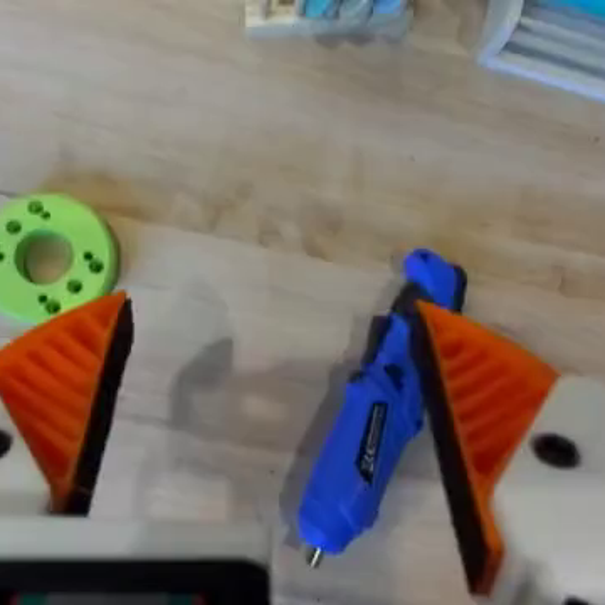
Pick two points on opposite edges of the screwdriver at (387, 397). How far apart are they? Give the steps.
Actual size: about 20.0 cm
Edge pixels: (324, 555), (443, 258)
Apparent size = sqrt((443 - 324)^2 + (555 - 258)^2) = 320 px
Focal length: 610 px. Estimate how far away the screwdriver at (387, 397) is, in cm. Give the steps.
Depth = focal length * actual size / apparent size = 610 * 20.0 / 320 = 38.1 cm
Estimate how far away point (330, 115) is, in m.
0.460
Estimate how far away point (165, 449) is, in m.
0.409
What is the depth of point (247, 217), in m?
0.441
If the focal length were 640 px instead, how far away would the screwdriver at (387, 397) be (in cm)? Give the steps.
Depth = focal length * actual size / apparent size = 640 * 20.0 / 320 = 40.0 cm
